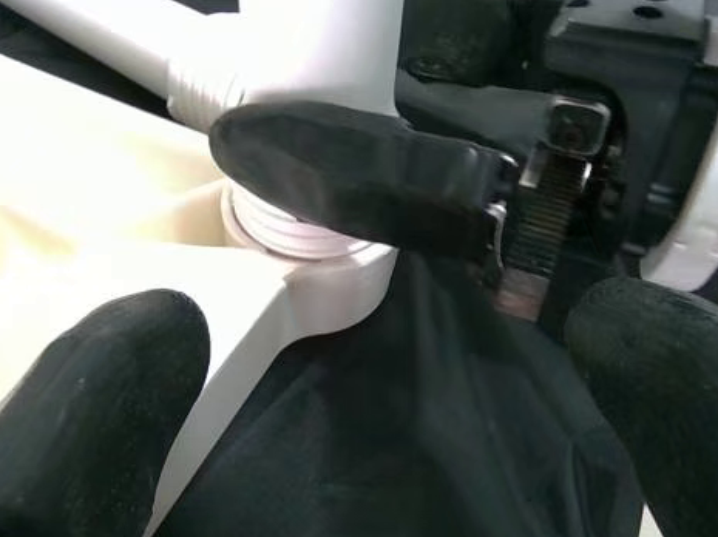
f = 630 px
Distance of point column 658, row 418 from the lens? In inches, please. 3 in
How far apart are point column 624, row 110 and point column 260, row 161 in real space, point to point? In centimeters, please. 7 cm
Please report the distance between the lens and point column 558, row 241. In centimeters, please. 12 cm
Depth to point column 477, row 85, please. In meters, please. 0.16 m
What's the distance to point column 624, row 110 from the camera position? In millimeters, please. 112 mm
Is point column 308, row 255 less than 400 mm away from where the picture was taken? Yep
